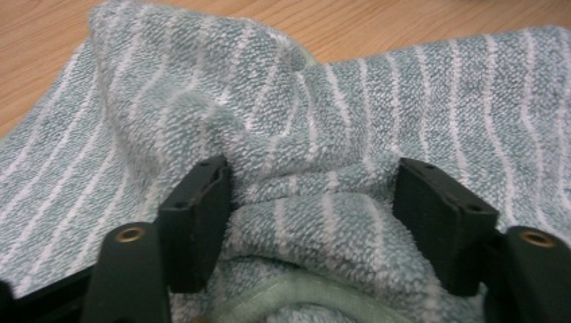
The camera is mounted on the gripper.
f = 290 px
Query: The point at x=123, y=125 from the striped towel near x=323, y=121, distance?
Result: ~71 millimetres
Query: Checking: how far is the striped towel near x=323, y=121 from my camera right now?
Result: ~106 millimetres
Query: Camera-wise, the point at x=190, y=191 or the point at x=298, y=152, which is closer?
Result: the point at x=190, y=191
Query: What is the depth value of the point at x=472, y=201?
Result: ~70 millimetres
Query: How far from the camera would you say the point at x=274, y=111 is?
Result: ~106 millimetres
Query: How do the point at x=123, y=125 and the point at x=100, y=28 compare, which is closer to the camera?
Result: the point at x=123, y=125
